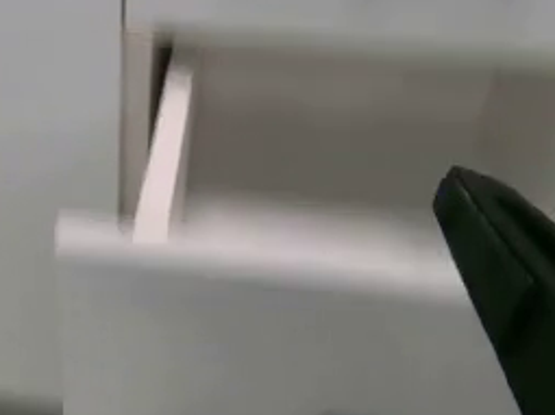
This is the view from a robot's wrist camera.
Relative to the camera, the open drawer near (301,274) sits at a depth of 31.7 cm.
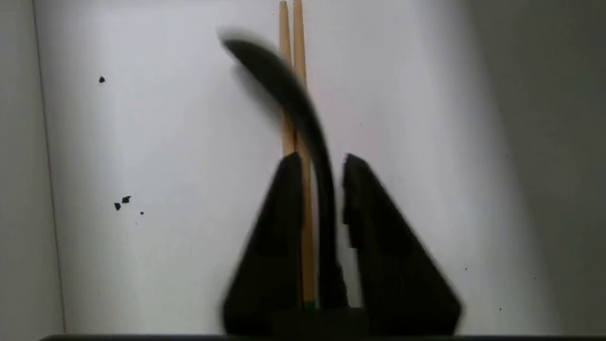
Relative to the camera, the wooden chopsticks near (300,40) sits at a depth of 17.2 cm.
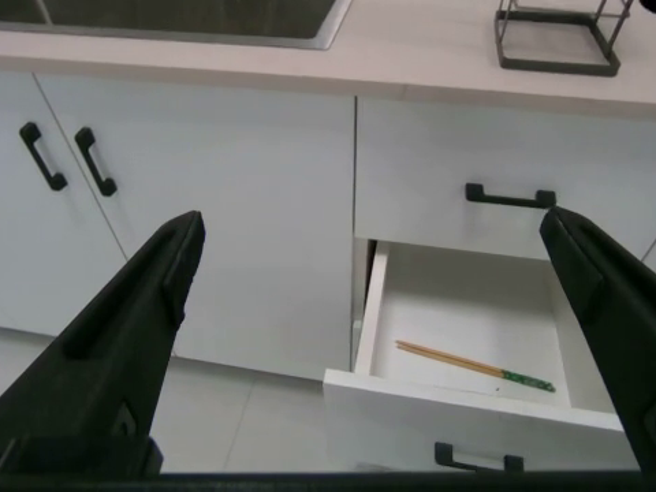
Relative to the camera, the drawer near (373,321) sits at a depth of 58.0 cm.
